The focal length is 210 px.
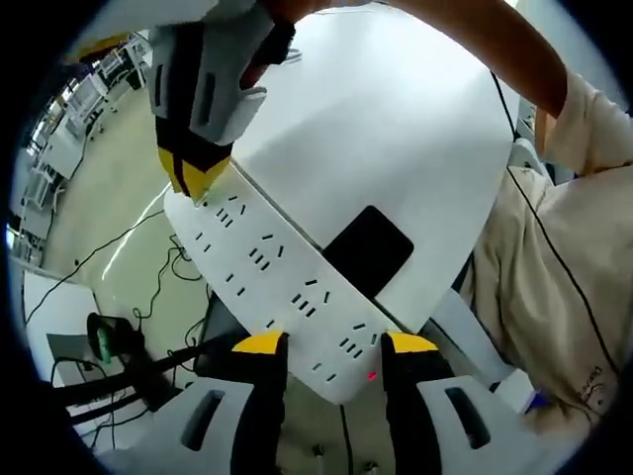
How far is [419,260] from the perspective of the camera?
0.154 meters

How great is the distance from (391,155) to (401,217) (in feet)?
0.201

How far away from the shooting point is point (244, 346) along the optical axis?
0.264ft

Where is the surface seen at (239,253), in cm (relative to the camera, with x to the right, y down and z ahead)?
(-6.2, 1.1, 13.4)

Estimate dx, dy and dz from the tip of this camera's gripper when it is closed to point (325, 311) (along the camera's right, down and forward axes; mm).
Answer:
(0, -4, 3)

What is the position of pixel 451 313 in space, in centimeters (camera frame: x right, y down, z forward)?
(16.8, 10.3, 23.9)

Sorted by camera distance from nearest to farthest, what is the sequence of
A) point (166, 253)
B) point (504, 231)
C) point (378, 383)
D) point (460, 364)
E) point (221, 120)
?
point (221, 120) → point (378, 383) → point (460, 364) → point (504, 231) → point (166, 253)

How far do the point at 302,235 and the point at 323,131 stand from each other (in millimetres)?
104

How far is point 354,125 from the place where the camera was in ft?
0.605

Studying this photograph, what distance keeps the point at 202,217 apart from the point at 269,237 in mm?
60

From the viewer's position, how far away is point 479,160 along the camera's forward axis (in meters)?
0.191

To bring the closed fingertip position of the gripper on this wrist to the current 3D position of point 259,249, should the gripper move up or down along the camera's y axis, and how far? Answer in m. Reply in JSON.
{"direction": "up", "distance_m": 0.043}

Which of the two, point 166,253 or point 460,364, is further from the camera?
point 166,253

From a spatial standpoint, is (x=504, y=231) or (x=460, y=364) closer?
(x=460, y=364)

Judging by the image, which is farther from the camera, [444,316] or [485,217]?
[444,316]

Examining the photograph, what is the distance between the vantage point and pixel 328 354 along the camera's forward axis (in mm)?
121

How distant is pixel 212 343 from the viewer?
680 mm

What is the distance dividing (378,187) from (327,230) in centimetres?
5.7

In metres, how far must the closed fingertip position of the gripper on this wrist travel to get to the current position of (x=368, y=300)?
0.036

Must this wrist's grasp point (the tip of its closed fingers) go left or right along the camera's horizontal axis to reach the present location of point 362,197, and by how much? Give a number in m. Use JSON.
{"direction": "right", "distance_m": 0.029}

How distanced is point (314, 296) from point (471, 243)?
0.489 feet

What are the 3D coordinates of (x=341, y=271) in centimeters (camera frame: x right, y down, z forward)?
(0.8, 2.4, 14.7)

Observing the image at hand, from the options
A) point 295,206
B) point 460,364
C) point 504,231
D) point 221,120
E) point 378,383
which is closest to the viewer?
point 221,120

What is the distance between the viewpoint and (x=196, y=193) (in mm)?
116

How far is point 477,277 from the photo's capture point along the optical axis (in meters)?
0.284

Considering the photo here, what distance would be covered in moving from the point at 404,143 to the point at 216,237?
0.617 feet

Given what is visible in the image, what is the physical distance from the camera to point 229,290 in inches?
5.07
